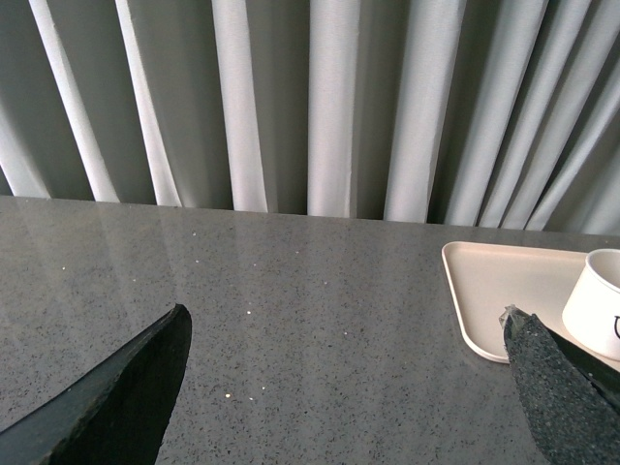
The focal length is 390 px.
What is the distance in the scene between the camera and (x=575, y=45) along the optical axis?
481mm

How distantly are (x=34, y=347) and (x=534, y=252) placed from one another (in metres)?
0.651

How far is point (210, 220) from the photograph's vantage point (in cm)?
65.1

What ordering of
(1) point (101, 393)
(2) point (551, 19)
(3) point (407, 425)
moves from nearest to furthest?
(1) point (101, 393)
(3) point (407, 425)
(2) point (551, 19)

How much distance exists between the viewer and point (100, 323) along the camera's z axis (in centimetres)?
43.8

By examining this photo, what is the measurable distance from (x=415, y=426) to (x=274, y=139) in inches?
17.52

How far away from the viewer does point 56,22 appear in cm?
51.5

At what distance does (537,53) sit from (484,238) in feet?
0.874

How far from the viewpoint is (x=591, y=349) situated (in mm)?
399

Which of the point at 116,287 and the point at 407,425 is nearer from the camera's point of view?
the point at 407,425

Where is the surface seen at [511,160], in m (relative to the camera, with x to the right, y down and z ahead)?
(0.299, -0.115, 0.566)

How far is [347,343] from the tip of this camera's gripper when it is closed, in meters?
0.331

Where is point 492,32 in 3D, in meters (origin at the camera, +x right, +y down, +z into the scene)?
(0.238, -0.267, 0.496)

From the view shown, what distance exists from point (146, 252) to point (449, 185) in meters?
0.489

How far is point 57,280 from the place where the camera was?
1.660ft

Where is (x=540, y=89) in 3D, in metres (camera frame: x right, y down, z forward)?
(0.301, -0.194, 0.500)

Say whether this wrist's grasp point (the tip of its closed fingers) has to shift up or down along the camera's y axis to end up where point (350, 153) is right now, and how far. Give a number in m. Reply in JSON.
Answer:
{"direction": "up", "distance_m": 0.151}

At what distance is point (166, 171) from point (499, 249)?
0.536 metres

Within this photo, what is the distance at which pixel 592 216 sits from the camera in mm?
641

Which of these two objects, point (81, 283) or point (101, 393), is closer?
point (101, 393)

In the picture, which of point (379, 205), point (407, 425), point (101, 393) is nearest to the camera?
point (101, 393)

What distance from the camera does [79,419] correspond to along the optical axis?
0.061 m

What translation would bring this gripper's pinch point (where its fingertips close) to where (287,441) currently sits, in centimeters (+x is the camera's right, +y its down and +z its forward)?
(-2.7, 15.0, 22.4)

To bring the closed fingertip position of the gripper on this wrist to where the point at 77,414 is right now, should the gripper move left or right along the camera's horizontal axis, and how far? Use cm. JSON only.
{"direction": "left", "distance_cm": 4.7}

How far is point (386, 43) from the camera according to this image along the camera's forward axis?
534 millimetres

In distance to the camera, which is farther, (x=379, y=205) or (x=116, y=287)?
(x=379, y=205)

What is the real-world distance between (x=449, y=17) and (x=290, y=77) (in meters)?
0.227
